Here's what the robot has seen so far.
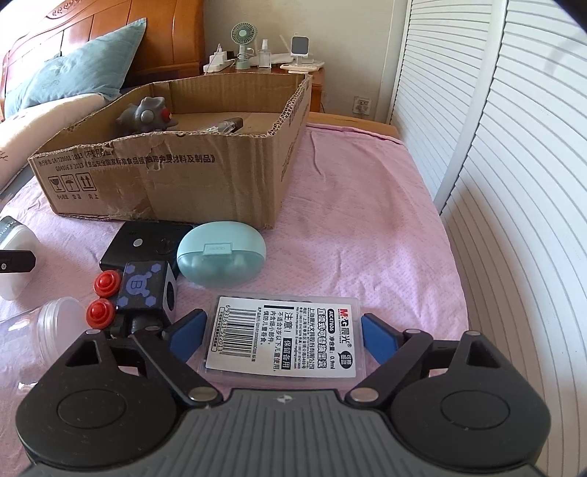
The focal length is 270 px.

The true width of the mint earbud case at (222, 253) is 5.8 centimetres.
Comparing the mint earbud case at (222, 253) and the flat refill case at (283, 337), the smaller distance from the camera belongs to the flat refill case.
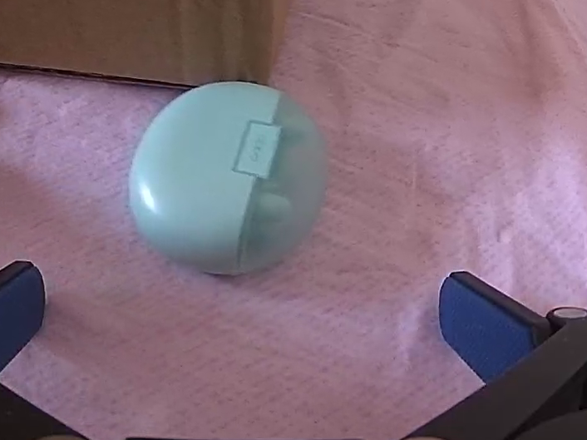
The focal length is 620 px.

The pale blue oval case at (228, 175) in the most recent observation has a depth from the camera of 15.2 centimetres.
